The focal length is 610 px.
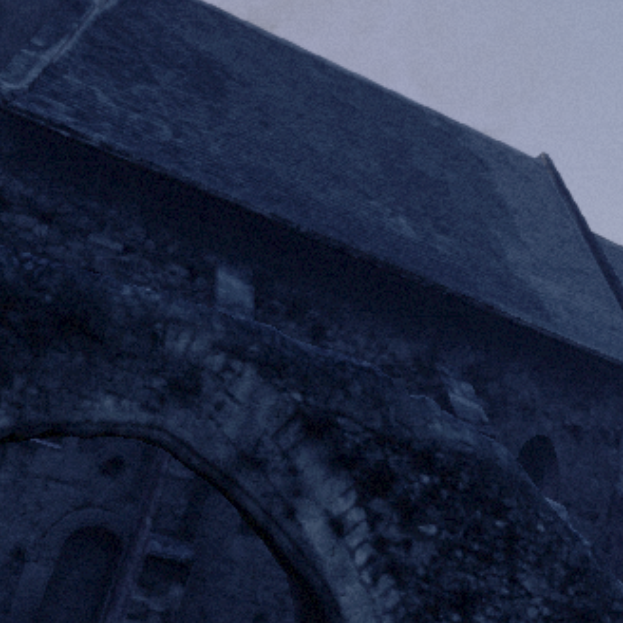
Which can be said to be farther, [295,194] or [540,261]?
[540,261]

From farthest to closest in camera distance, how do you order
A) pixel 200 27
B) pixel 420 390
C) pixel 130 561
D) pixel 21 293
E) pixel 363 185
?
pixel 200 27, pixel 363 185, pixel 420 390, pixel 130 561, pixel 21 293

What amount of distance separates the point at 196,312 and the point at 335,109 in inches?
396

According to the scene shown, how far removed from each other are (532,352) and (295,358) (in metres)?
7.89

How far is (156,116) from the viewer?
10.2 metres

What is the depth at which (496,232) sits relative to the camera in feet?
45.3

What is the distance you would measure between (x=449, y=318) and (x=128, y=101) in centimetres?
695

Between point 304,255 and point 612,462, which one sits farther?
point 612,462

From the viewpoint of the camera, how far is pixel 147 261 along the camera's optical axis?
9.33 meters

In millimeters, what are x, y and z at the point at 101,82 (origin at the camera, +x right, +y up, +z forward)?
(-3707, 4056, 10018)

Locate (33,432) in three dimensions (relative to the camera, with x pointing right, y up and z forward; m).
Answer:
(-2.26, -0.96, 4.80)

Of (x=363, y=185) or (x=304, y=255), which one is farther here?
(x=363, y=185)

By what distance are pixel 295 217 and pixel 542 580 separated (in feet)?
19.9

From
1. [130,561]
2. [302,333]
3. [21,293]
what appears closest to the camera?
[21,293]

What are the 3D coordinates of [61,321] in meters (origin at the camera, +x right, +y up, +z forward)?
(-2.08, -0.08, 4.86)

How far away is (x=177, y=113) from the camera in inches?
417

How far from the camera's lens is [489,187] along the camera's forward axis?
15.2 meters

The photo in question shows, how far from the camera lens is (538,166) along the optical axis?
17.8 meters

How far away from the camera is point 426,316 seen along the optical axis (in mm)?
11309

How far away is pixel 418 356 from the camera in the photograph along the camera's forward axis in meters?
11.2

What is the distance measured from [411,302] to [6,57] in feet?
29.7

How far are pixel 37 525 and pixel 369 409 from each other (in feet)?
18.5

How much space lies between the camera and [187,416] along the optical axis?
17.0ft
